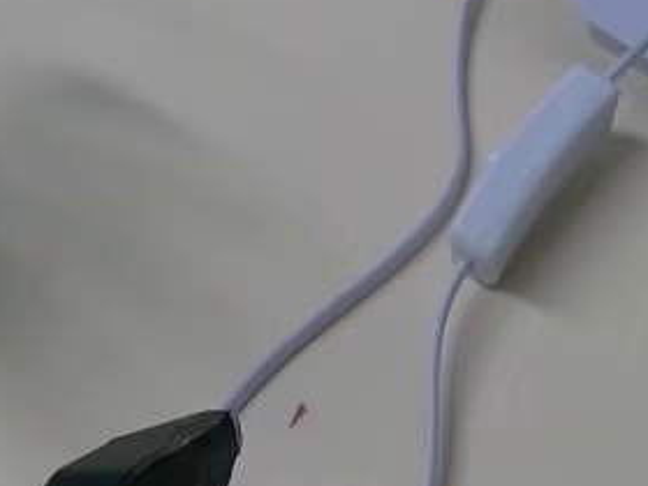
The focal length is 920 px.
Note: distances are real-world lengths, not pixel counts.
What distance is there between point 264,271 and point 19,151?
133 millimetres

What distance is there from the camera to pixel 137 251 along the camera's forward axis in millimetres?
300

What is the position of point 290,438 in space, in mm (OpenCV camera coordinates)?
(-9, 50, 234)

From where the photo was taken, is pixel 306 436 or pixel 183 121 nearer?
pixel 306 436

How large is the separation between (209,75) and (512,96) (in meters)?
0.117

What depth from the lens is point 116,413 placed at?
262 millimetres

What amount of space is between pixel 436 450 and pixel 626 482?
46 mm

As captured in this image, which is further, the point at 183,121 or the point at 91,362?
the point at 183,121

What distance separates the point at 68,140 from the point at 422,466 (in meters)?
0.199

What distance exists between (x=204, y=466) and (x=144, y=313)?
7.58 inches

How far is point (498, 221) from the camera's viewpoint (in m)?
0.222

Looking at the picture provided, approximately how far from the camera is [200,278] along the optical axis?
0.280m

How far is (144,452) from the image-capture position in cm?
8.3

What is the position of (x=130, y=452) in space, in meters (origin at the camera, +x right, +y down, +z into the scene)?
(-0.017, 0.019, 0.084)

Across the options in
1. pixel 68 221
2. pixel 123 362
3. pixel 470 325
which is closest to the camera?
pixel 470 325

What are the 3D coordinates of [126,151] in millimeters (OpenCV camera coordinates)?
(-67, -30, 333)

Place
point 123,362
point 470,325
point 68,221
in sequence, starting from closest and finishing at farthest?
1. point 470,325
2. point 123,362
3. point 68,221

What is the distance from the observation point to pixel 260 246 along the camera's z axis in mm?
279

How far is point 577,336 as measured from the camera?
0.712 feet

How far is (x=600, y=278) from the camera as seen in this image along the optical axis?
0.224m

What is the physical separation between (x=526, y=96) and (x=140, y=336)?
135mm

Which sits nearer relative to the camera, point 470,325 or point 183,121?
point 470,325

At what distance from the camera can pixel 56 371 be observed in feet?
0.923
